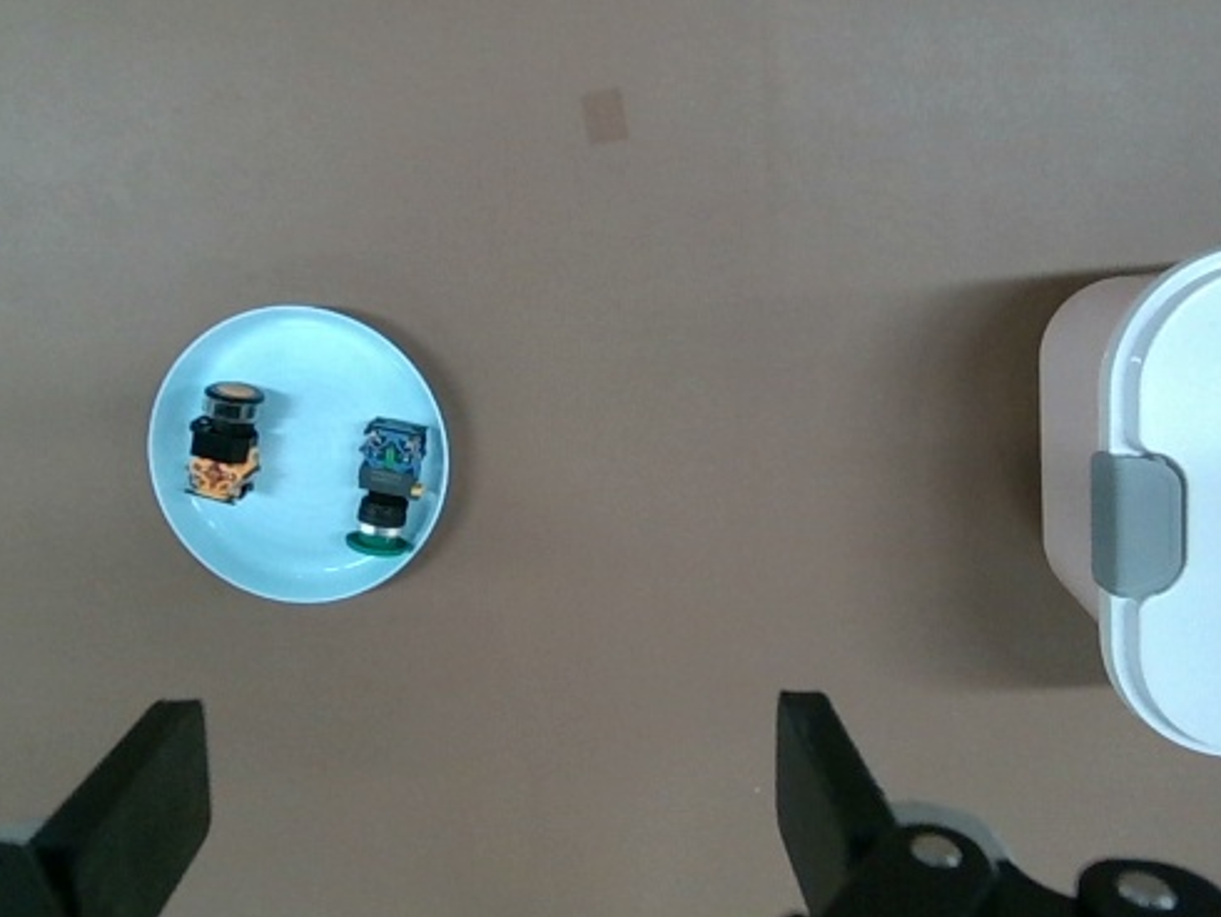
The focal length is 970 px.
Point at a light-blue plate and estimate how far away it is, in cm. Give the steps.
Location: (332, 375)
Edges: (148, 454), (447, 454)
Span in the image = 447 - 148 = 299 px
Real span: about 18.6 cm
Distance from the camera = focal length * real span / span in the image = 970 * 18.6 / 299 = 60.3 cm
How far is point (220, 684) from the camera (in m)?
0.628
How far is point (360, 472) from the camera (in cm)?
57.1
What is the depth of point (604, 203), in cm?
57.3
